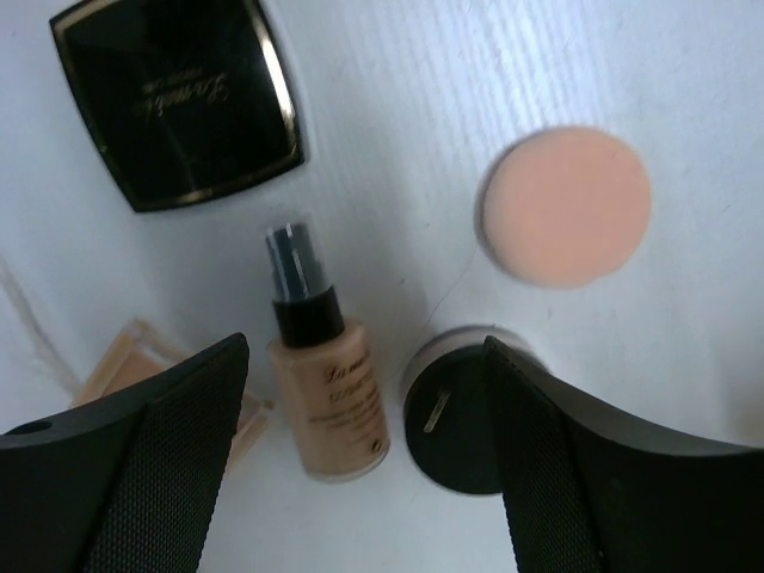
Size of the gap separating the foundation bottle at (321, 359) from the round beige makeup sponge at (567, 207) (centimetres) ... 5.4
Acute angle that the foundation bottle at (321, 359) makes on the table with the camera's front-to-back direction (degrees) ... 12
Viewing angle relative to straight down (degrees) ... 17
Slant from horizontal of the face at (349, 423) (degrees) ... 25
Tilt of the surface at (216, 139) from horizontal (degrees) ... 2
